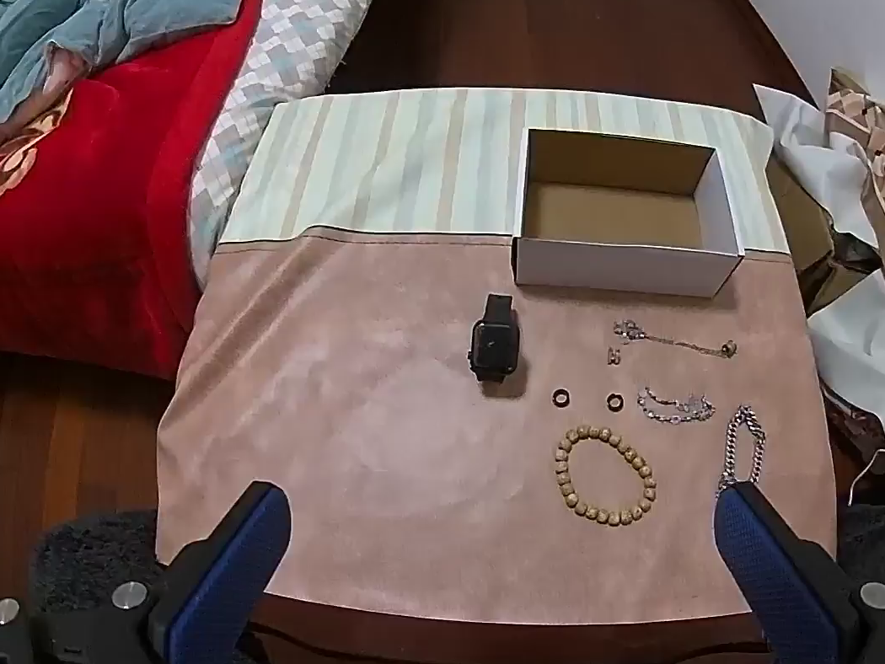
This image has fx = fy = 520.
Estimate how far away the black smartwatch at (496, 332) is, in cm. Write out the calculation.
Physical size ≈ 6.7 cm
Opposite edges: (490, 382), (501, 295)
Apparent size = √((501 − 490)² + (382 − 295)²) = 88 px
Distance from the camera = focal length × physical size ÷ apparent size = 520 × 6.7 ÷ 88 = 39.6 cm
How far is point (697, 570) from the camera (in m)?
0.34
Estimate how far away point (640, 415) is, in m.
0.39
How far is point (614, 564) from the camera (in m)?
0.35
